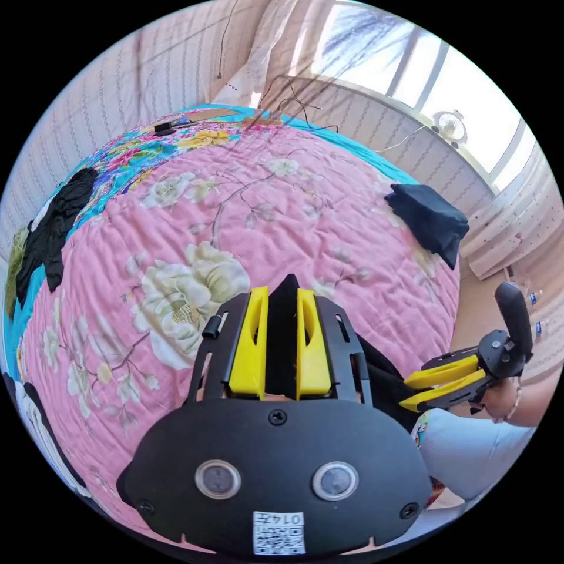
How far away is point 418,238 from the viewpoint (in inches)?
13.42

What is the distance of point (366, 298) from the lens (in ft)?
0.78

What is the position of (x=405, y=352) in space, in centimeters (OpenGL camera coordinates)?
(20.0, -10.6, -21.8)

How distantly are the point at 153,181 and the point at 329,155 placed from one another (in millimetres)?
555

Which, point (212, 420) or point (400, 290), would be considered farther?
point (400, 290)

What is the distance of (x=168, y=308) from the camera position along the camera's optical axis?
0.20 m

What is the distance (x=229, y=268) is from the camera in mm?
229

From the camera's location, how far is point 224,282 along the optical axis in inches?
8.67

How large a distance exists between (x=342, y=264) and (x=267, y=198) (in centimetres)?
19.3

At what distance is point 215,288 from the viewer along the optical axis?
0.22 metres

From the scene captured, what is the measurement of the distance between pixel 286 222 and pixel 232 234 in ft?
0.32

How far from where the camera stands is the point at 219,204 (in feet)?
0.89

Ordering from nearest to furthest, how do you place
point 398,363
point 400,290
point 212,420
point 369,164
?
point 212,420 → point 398,363 → point 400,290 → point 369,164

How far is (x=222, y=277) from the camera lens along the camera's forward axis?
0.22 m

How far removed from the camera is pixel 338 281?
0.801 ft

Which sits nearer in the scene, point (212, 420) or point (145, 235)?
point (212, 420)

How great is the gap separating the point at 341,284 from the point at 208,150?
53.3 centimetres

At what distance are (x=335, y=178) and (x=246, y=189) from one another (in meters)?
0.26

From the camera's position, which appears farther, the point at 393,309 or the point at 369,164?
the point at 369,164

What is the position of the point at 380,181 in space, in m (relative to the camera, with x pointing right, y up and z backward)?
(0.342, 0.378, -0.455)

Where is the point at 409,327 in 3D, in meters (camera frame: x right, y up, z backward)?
(0.215, -0.068, -0.233)

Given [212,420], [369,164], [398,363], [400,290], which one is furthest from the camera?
[369,164]

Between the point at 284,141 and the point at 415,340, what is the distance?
2.289 ft
